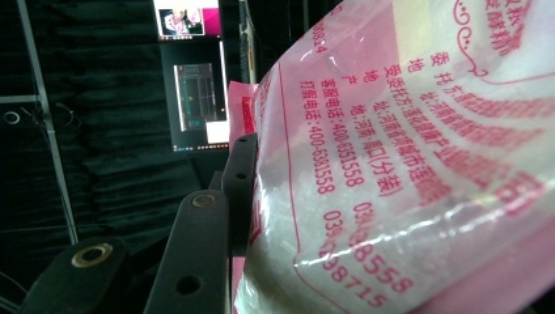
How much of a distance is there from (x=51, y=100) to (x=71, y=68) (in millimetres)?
319

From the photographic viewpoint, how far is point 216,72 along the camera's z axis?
213.2 cm

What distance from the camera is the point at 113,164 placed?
2.499m

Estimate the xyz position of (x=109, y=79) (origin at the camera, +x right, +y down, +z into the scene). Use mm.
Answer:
(-1410, -655, 2364)

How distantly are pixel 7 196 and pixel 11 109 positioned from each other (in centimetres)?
78.7

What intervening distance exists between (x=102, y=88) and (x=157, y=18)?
79.2 centimetres

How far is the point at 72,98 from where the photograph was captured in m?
2.379

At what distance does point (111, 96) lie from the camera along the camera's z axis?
2.392m

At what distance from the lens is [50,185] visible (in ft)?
8.228

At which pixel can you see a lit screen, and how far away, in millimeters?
(190, 72), 2126 millimeters

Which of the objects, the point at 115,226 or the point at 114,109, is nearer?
the point at 114,109

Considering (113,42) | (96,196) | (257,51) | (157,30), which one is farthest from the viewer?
(96,196)

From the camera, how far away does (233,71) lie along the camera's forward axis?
84.49 inches

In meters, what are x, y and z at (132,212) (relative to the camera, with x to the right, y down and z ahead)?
(-1.321, 0.506, 2.582)

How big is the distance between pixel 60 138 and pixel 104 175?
0.474 meters

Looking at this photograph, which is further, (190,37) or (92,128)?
(92,128)

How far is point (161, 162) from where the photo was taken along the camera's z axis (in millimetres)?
2508

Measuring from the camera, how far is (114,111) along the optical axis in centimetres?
241.7
